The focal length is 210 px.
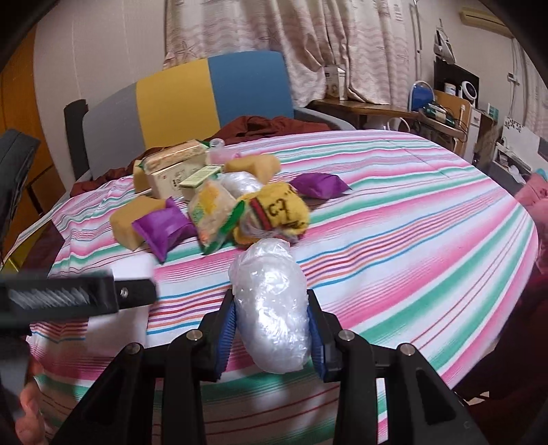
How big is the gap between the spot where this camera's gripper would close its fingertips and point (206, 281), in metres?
0.07

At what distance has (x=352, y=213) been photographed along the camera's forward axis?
22.1 centimetres

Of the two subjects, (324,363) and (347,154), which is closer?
(324,363)

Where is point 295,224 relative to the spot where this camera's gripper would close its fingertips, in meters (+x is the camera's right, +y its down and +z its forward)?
(0.022, -0.049, 0.053)

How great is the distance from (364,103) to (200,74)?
2.887 ft

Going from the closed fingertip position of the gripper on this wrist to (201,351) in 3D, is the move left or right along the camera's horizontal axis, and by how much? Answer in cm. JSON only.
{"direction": "left", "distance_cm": 2.7}

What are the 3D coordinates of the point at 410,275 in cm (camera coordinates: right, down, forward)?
(12.2, 3.1, 15.0)

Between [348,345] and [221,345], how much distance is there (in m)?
0.05

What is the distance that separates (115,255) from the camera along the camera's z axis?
20.7 cm

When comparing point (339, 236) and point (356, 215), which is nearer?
point (339, 236)

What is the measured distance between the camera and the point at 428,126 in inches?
43.74

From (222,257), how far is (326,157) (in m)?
0.28

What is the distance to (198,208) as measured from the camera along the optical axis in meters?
0.22

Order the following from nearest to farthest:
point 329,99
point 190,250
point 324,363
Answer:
point 324,363 → point 190,250 → point 329,99

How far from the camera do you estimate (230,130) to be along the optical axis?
586mm

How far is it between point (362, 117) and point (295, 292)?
1110mm

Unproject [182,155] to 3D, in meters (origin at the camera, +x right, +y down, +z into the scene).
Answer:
(-0.126, -0.122, 0.271)

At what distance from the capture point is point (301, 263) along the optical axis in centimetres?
17.5

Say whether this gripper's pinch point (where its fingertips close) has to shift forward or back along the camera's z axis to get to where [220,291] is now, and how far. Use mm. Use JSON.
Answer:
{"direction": "forward", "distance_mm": 32}

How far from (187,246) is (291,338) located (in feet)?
0.51

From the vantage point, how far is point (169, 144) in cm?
85.2

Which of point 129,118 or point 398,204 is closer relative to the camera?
point 398,204

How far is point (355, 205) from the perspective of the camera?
0.23 meters

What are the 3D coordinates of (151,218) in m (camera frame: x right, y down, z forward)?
(-0.120, -0.021, 0.191)

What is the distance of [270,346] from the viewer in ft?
0.28

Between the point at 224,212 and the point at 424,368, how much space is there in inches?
7.21

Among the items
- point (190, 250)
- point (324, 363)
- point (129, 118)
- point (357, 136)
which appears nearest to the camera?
point (324, 363)
